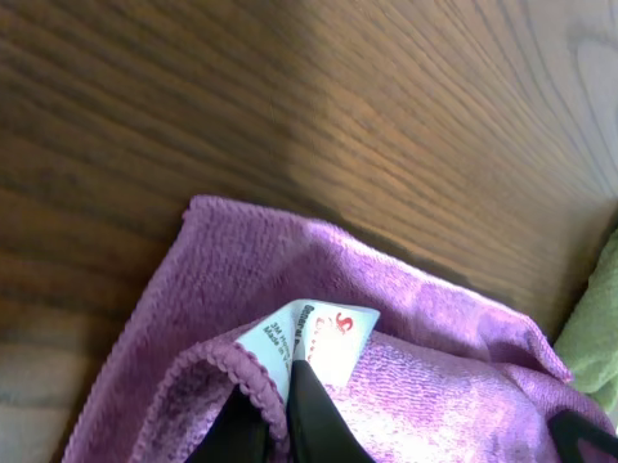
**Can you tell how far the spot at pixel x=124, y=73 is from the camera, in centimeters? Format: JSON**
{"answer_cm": 9.3}

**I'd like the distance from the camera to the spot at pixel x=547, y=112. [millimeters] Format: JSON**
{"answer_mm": 269}

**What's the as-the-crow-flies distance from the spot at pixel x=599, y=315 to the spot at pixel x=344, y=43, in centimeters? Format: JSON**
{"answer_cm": 35.7}

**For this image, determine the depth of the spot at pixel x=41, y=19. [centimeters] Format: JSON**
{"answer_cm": 7.9}

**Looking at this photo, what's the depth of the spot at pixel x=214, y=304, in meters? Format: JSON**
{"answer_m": 0.119}

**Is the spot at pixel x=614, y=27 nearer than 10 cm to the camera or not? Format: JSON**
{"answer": false}

